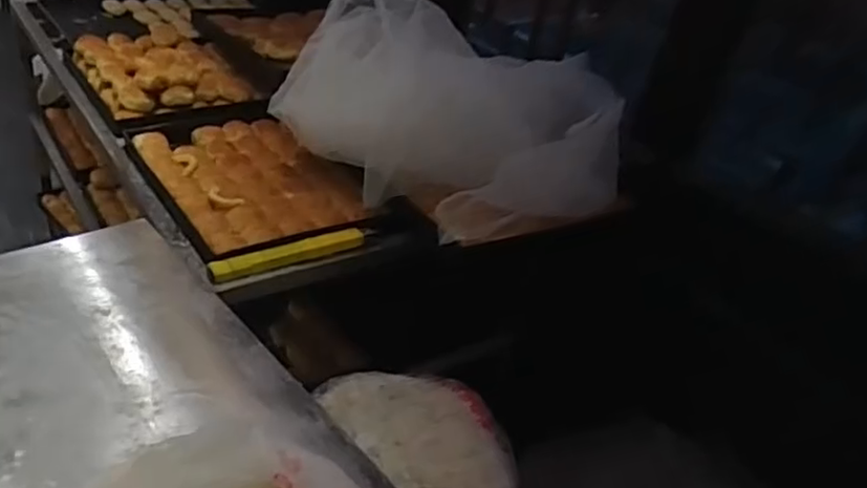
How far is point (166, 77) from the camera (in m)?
1.381
